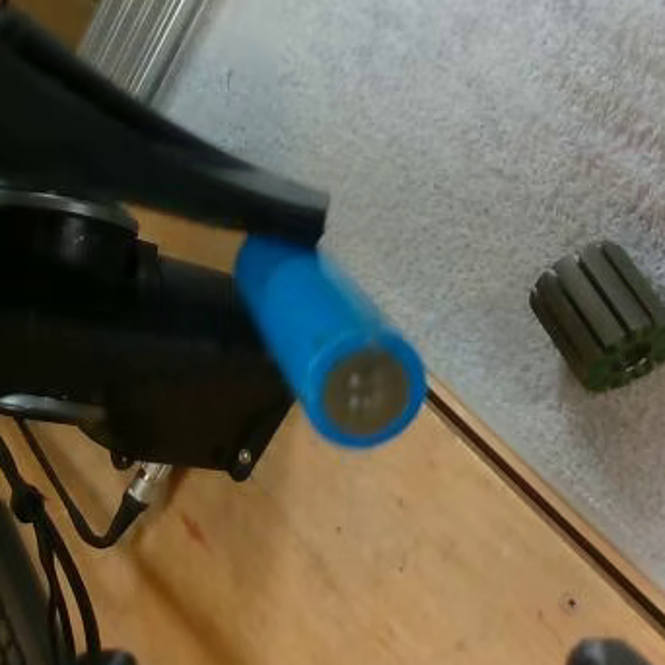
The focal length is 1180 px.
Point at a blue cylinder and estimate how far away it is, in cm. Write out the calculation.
Pixel: (352, 372)
Edges: (284, 371), (367, 297)
Size in the image = sqrt((367 - 284)^2 + (371 - 297)^2) = 111 px
Physical size: about 1.7 cm
Distance from the camera = focal length * physical size / size in the image = 1180 * 1.7 / 111 = 18.1 cm
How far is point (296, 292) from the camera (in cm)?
18.8
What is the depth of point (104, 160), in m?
0.20
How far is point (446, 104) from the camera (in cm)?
53.5
